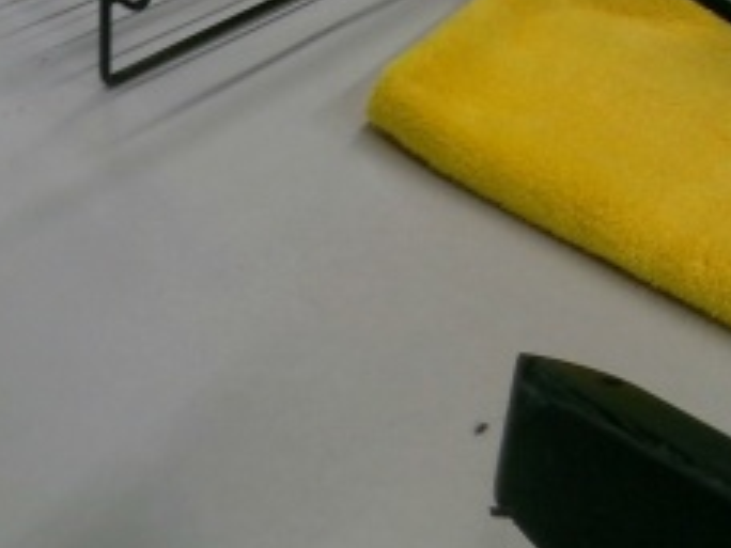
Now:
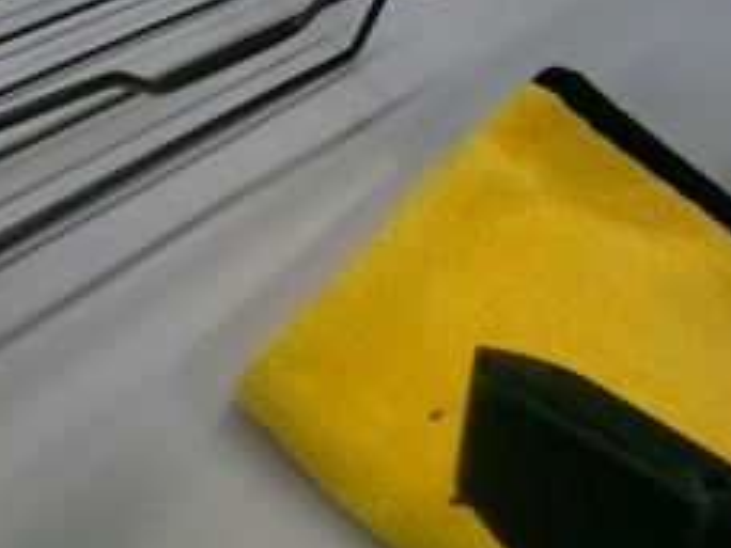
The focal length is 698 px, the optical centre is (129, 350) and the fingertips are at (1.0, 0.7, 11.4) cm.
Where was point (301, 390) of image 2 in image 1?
[416, 91]
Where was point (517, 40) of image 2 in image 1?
out of view
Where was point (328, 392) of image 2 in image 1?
[434, 94]
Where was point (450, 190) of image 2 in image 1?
out of view
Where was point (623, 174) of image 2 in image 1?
out of view
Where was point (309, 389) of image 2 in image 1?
[421, 91]
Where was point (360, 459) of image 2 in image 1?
[462, 131]
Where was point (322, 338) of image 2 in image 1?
[427, 65]
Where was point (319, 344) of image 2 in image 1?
[425, 68]
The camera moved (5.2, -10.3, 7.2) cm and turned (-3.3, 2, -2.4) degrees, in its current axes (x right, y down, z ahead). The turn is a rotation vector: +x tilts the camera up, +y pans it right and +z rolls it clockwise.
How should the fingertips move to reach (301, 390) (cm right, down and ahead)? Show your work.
In image 1: (416, 91)
Lens distortion: small
Corrected for the turn = (416, 91) rotated by (3.3, -2, 2.4) degrees = (406, 60)
Parallax in y = 60 - 390 = -330 px
Pixels from centre = 60 - 350 = -290 px
Depth = (focal length · move down - pixels from centre · move ahead) / parallax = (698 · (-10.3) - (-290) · 7.2) / (-330) = (-7189.4 - (-2088)) / (-330) = -5101.4 / (-330) = 15.5 cm
Right of the camera = (x - centre x) · depth / focal length = (301 - 129) · 15.5 / 698 = 3.8 cm
Down from the camera = (y - centre y) · depth / focal length = (390 - 350) · 15.5 / 698 = 0.9 cm
Offset = (right, down, depth) - fingertips = (3.8, 0.9, 15.5) - (1.0, 0.7, 11.4) = (2.8, 0.2, 4.1) cm
If I closed now, would that point be between the fingertips? no
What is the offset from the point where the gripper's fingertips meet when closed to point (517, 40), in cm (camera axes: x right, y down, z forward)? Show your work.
In image 1: out of view, so can't triangulate
Estimated depth ≈ 27.1 cm
Right of the camera ≈ 15.3 cm
Down from the camera ≈ -12.2 cm
Offset = (right, down, depth) - fingertips = (15.3, -12.2, 27.1) - (1.0, 0.7, 11.4) = (14.3, -12.9, 15.7) cm
If I closed now, would that point be between the fingertips? no
